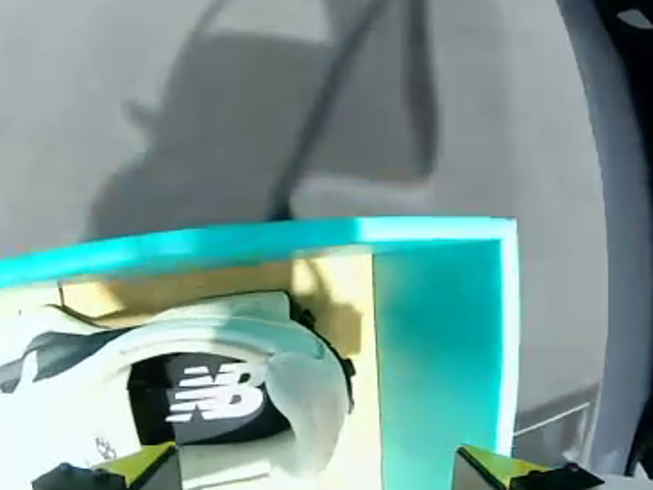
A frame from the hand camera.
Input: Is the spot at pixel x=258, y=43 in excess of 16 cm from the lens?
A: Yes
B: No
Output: A
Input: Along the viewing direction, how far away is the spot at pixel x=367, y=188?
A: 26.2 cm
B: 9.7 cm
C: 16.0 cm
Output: A
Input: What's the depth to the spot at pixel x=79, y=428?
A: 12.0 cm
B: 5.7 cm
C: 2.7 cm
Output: A
